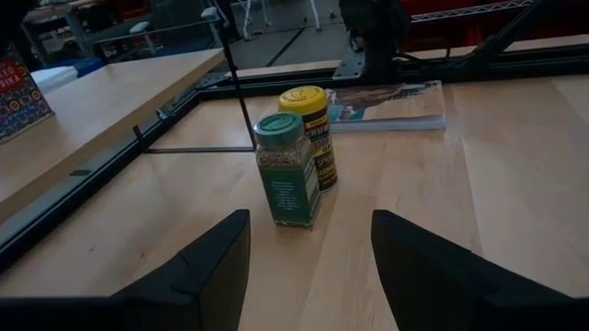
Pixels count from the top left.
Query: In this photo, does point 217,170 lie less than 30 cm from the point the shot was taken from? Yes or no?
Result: No
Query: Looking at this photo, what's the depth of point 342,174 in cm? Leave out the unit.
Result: 40.6
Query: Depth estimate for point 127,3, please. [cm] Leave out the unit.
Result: 349.9
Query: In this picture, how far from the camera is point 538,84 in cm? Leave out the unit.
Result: 50.3
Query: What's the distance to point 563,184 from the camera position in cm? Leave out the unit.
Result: 32.8
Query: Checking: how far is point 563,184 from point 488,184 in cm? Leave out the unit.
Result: 6.2
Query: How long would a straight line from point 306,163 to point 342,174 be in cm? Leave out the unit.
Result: 10.2
